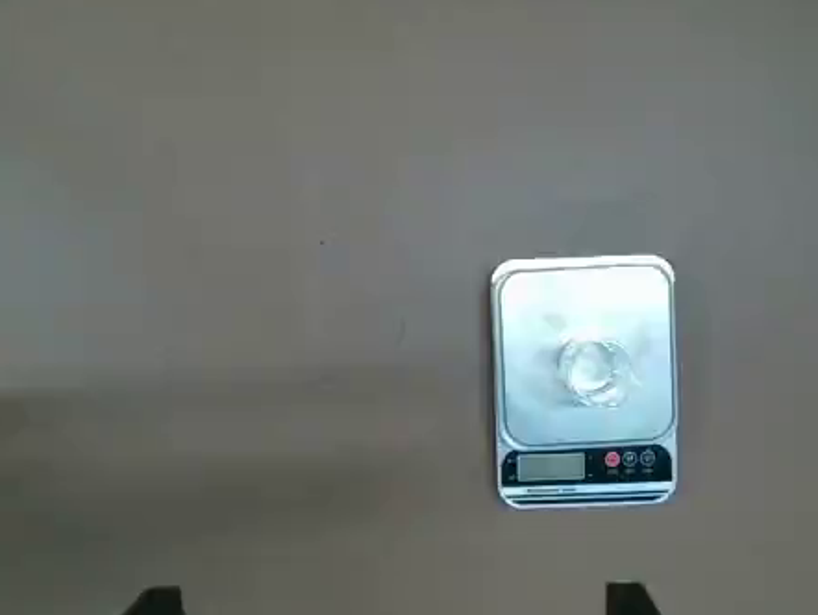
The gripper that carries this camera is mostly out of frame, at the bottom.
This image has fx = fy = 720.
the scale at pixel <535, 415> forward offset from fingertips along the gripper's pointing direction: 16 in
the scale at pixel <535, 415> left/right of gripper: Right
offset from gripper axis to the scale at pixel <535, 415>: 3 in right / 2 in down
